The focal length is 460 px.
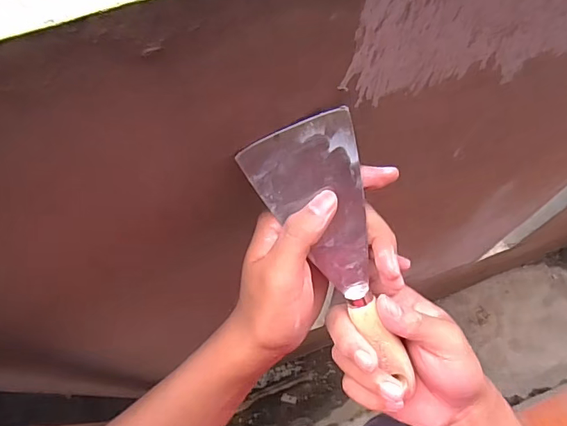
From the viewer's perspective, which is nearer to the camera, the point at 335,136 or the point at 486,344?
the point at 335,136

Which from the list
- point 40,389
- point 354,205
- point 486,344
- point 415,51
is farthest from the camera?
point 486,344

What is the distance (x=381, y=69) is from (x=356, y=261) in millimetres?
120

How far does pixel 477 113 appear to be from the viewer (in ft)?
1.196

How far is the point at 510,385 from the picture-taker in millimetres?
1418

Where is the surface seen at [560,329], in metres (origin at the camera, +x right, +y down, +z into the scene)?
(0.909, 0.382, 1.514)

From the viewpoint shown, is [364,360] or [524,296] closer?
[364,360]

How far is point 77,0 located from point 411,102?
214mm

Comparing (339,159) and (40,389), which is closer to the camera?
(339,159)

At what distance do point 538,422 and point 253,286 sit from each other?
1471 millimetres

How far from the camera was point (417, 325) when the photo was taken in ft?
1.000

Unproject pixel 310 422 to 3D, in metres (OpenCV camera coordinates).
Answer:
(0.088, 0.670, 1.474)

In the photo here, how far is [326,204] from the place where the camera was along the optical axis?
28.0 cm

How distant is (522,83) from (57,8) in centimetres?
31.5

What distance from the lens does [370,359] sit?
0.935 ft

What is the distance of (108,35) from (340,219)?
172 mm

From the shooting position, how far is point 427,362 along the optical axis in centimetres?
31.7

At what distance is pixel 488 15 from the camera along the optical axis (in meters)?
0.257

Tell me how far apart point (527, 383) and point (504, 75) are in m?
1.403

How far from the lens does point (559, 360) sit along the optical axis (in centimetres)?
148.0

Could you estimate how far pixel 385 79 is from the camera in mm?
274

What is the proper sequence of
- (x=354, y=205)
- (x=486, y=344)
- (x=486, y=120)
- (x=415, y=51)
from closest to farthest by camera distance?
(x=415, y=51) < (x=354, y=205) < (x=486, y=120) < (x=486, y=344)

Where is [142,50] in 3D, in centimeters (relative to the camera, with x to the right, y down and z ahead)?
(-5.8, -6.7, 18.9)
